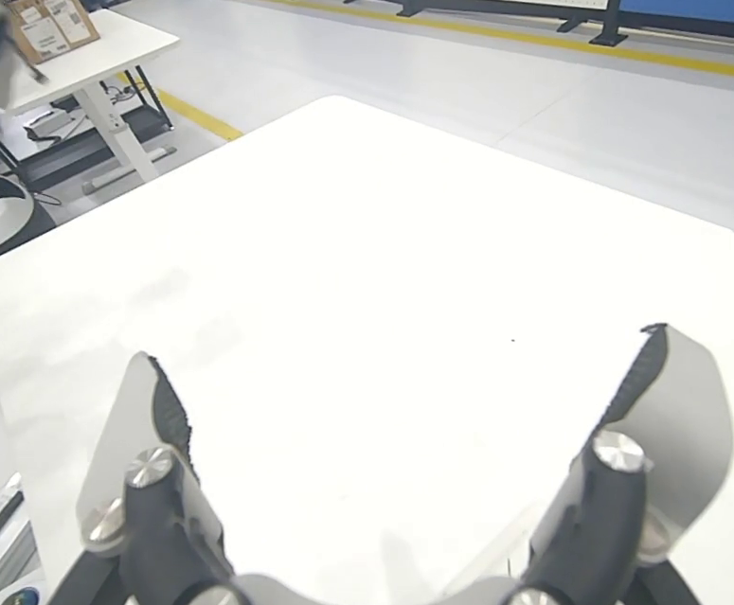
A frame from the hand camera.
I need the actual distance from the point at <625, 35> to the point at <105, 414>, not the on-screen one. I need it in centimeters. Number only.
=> 267.7
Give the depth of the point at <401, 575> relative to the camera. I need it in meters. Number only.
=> 0.242
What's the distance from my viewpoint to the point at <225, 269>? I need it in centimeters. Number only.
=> 47.4
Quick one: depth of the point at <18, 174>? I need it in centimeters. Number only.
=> 218.0
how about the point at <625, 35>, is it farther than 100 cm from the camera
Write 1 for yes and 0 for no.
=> 1
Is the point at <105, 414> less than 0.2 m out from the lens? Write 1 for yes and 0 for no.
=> 0
